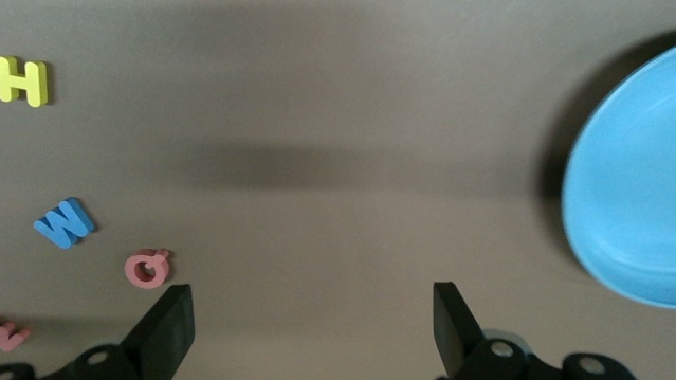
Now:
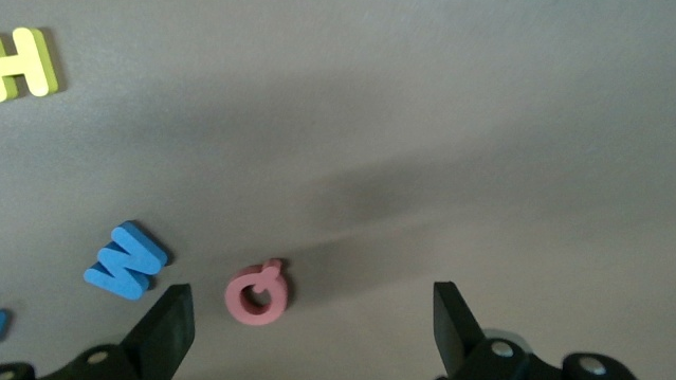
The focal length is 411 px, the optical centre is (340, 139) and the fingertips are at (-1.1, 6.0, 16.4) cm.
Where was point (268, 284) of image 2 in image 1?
[155, 265]
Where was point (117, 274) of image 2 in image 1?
[56, 230]
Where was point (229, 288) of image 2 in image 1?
[129, 259]
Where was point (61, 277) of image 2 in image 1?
[19, 220]
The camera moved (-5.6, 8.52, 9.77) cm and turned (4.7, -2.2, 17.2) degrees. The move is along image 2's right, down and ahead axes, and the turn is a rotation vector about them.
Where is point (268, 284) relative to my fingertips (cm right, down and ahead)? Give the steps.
In image 1: (155, 265)
Lens distortion: small
With the camera's turn undone = (155, 265) rotated by (-4.7, 2.2, -17.2) degrees = (219, 349)
Shift in y = 349 - 284 = 65 px
Pixels from centre = 349 - 139 = 210 px
Depth = (focal length * move down - pixels from centre * move ahead) / shift = (411 * 8.52 - 210 * 9.77) / 65 = (3501.72 - 2051.7) / 65 = 1450.02 / 65 = 22.3 cm
Right of the camera = (x - centre x) * depth / focal length = (268 - 340) * 22.3 / 411 = -3.9 cm
Down from the camera = (y - centre y) * depth / focal length = (284 - 139) * 22.3 / 411 = 7.9 cm
From the fingertips = (right, down, depth) - fingertips = (-3.9, 7.9, 22.3) - (-1.1, 6.0, 16.4) = (-2.8, 1.9, 5.9) cm
Would the fingertips close on that exact spot? no
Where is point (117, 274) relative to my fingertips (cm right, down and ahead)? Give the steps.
In image 1: (56, 230)
Lens distortion: small
With the camera's turn undone = (56, 230) rotated by (-4.7, 2.2, -17.2) degrees = (115, 342)
Shift in y = 342 - 274 = 68 px
Pixels from centre = 342 - 139 = 203 px
Depth = (focal length * move down - pixels from centre * move ahead) / shift = (411 * 8.52 - 203 * 9.77) / 68 = (3501.72 - 1983.31) / 68 = 1518.41 / 68 = 22.3 cm
Right of the camera ≈ -12.2 cm
Down from the camera ≈ 7.5 cm
From the fingertips = (right, down, depth) - fingertips = (-12.2, 7.5, 22.3) - (-1.1, 6.0, 16.4) = (-11.1, 1.5, 5.9) cm
Would the fingertips close on that exact spot? no
